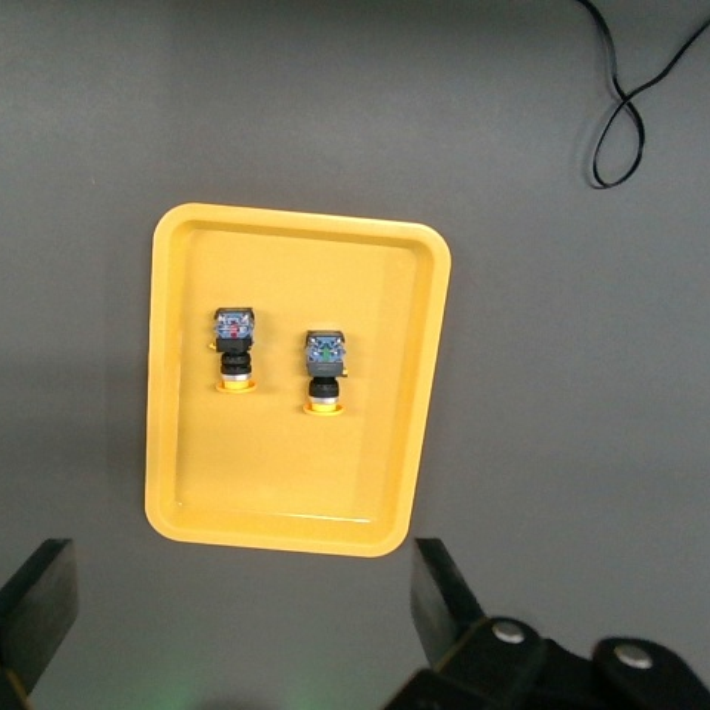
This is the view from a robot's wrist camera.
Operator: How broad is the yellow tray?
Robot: ~262mm
